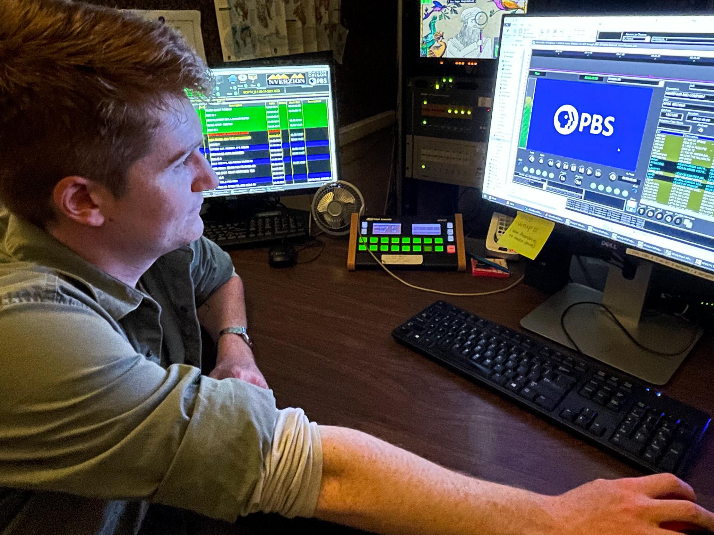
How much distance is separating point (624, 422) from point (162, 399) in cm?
59

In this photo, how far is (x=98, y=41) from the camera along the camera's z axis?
1.97 feet

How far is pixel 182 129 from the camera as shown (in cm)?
70

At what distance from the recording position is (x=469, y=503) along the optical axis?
0.62 meters

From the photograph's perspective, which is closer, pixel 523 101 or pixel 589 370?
pixel 589 370

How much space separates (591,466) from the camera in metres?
0.69

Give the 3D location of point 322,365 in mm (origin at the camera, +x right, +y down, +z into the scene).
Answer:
(-55, 160, 900)

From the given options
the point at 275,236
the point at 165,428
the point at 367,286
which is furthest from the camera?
the point at 275,236

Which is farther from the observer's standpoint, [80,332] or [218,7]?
[218,7]

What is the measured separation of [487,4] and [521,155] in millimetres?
1054

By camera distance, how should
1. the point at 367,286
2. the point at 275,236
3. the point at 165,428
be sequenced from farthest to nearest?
1. the point at 275,236
2. the point at 367,286
3. the point at 165,428

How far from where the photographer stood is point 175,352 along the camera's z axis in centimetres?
91

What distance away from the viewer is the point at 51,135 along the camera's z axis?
60 cm

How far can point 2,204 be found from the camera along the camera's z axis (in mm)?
807

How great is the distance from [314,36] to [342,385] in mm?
1707

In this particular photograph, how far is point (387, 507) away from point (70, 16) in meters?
0.68

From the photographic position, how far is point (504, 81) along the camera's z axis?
3.22ft

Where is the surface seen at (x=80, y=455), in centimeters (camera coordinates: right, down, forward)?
(-28, 19, 55)

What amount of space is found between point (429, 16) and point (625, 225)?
1.32 meters

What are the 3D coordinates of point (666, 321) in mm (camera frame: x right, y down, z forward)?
(564, 94, 950)

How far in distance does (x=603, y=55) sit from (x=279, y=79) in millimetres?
777

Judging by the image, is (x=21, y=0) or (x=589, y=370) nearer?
(x=21, y=0)

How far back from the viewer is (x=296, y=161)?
138cm
